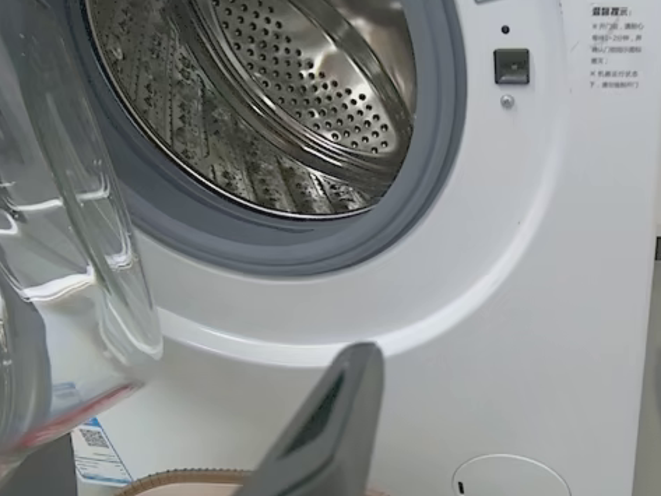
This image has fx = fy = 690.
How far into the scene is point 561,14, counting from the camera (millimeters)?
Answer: 405 mm.
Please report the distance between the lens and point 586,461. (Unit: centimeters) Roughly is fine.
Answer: 57 cm.
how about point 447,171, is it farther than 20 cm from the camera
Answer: Yes.
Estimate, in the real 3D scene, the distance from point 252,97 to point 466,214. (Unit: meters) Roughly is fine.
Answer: 0.54 m.
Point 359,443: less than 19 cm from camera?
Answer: Yes.
